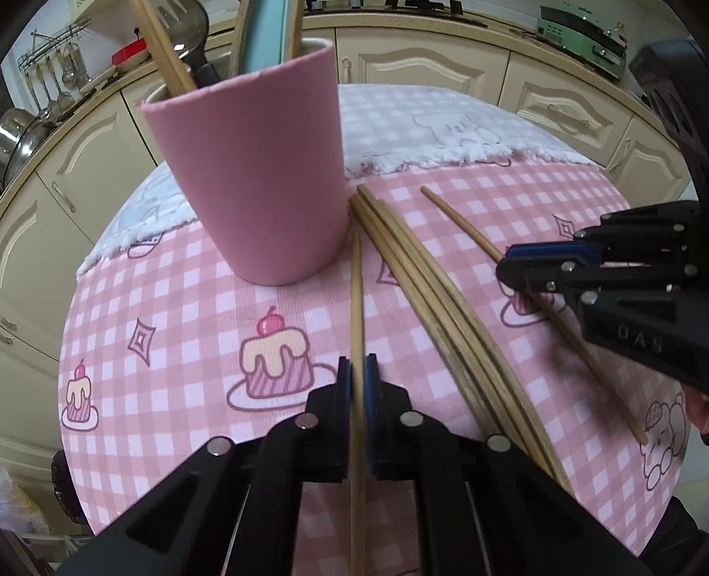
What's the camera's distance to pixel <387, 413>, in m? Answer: 0.085
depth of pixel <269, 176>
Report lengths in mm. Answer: 92
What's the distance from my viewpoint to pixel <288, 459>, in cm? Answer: 6.0
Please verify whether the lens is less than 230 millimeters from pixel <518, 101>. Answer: no
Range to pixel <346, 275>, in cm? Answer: 15.2
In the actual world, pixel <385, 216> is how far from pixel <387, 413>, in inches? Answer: 4.7
